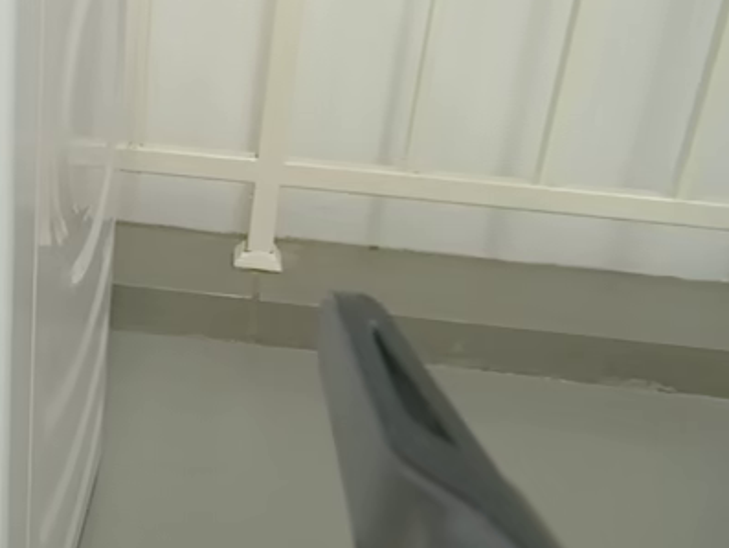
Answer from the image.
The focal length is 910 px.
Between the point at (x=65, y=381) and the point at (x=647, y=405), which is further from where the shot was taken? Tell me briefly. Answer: Farther: the point at (x=647, y=405)
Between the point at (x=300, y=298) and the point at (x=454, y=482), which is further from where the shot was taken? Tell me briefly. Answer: Farther: the point at (x=300, y=298)
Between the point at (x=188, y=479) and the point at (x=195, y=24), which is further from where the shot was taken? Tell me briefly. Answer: Farther: the point at (x=195, y=24)
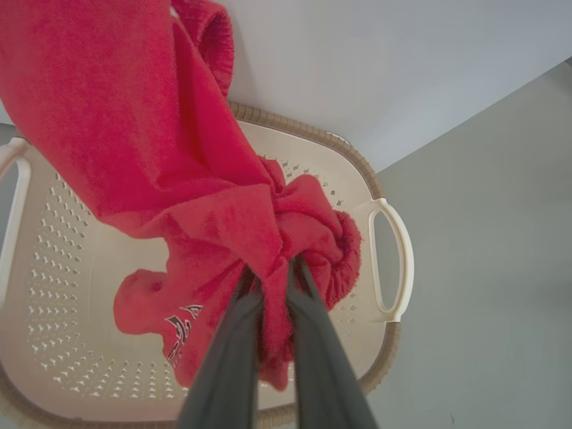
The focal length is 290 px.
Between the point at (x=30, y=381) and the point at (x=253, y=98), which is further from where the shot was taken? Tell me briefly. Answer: Farther: the point at (x=253, y=98)
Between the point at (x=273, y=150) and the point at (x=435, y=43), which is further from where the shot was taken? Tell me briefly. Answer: Farther: the point at (x=273, y=150)
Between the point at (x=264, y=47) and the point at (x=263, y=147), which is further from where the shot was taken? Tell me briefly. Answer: Farther: the point at (x=263, y=147)
